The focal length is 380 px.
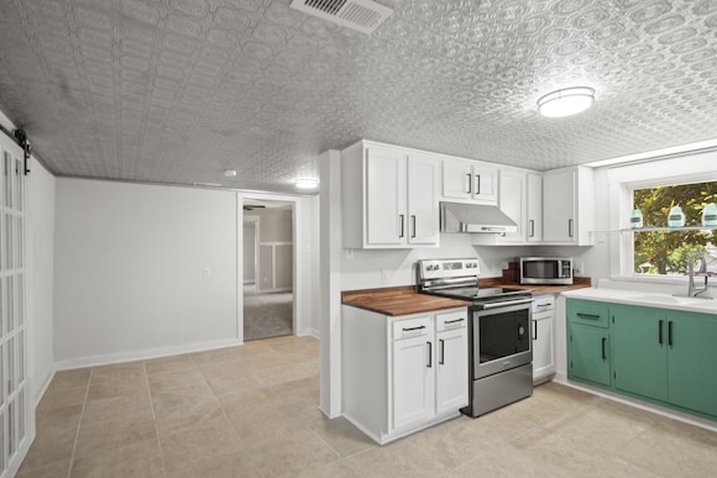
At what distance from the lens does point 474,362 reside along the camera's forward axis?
307 centimetres

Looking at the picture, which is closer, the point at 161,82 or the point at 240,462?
the point at 161,82

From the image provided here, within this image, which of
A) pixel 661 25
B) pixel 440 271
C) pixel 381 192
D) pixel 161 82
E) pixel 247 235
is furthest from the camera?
pixel 247 235

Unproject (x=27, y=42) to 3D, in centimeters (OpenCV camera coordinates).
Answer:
(-133, -79, 156)

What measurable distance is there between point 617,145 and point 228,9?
10.9 ft

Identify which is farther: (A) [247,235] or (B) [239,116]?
(A) [247,235]

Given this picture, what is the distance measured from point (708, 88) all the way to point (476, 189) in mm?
1894

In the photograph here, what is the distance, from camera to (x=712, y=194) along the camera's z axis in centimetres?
344

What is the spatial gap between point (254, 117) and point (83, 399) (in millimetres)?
3126

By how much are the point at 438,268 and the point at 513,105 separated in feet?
6.21

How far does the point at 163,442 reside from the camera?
9.18 feet

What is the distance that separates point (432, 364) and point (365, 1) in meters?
2.44

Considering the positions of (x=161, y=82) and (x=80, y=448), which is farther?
(x=80, y=448)

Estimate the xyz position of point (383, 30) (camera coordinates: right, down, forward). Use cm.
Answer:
(10, -82, 148)

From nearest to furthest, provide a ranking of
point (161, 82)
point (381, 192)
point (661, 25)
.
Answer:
point (661, 25) < point (161, 82) < point (381, 192)

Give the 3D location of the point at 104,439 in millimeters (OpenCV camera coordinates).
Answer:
(-1870, 1476, 2859)

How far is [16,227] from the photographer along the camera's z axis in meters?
2.57

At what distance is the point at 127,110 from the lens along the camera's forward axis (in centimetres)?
235

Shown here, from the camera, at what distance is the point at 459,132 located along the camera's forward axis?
285cm

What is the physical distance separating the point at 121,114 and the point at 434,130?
208 centimetres

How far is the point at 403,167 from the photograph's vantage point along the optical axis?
3216 millimetres

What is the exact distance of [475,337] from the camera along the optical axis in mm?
3082

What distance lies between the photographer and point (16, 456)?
2.49 meters
